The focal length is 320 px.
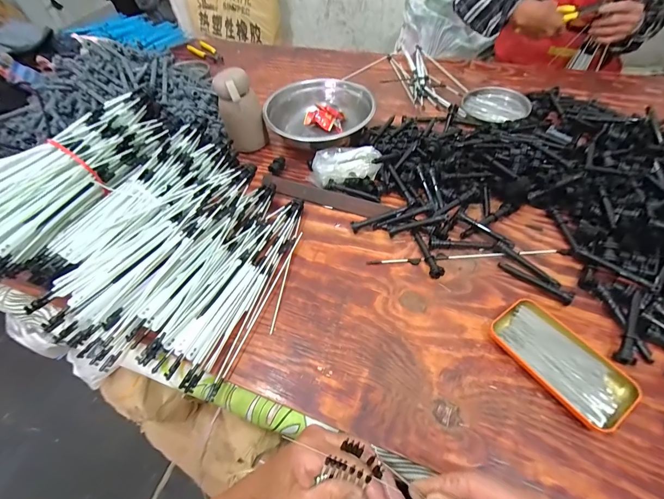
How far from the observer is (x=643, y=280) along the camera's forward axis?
1.334 feet

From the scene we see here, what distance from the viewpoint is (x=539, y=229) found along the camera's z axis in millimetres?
501

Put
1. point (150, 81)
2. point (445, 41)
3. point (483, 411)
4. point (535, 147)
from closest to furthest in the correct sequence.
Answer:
point (483, 411) < point (535, 147) < point (150, 81) < point (445, 41)

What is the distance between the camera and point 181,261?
430 mm

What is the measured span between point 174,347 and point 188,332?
2.4 centimetres

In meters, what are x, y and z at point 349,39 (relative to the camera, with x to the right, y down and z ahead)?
(0.096, -1.180, 1.786)

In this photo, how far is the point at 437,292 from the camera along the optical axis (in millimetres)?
446

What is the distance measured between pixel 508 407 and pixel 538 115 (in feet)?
1.979

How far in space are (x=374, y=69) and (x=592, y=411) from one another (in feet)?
2.894

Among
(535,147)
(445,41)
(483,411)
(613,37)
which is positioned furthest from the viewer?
(445,41)

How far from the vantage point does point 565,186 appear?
498mm

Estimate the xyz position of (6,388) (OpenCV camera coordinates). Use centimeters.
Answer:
(-128.4, 54.9, 125.3)

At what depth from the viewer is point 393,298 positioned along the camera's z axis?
0.446 meters

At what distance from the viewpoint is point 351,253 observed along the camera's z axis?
0.499 metres

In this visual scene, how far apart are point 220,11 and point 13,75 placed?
1409 mm

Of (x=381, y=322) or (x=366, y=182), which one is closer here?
(x=381, y=322)

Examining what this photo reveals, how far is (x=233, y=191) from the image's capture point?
47.6cm

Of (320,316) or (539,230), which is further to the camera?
(539,230)

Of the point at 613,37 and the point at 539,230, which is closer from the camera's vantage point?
the point at 539,230

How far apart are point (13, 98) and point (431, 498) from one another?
116.1cm

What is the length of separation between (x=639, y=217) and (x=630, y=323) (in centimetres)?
16.7

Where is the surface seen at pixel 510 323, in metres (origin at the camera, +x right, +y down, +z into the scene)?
(0.229, 0.095, 0.406)

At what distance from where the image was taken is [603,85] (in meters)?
0.744
